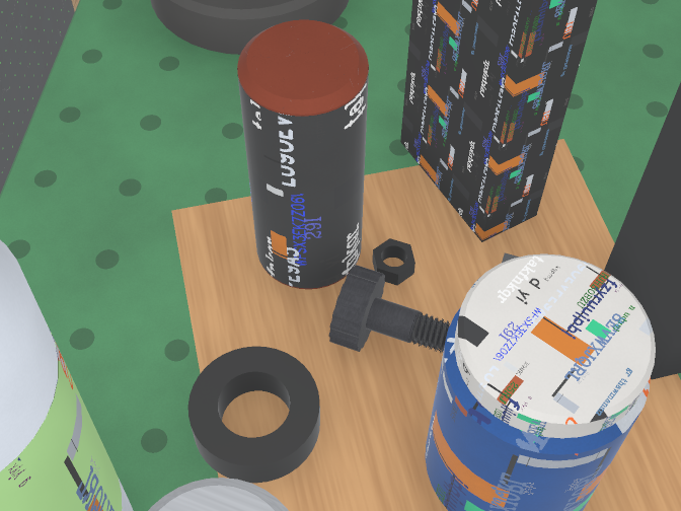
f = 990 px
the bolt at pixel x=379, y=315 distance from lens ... 0.454 meters
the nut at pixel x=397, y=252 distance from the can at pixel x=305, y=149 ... 0.116 meters
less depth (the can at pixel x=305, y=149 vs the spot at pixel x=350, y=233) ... The can at pixel x=305, y=149
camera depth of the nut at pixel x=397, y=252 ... 0.500 meters
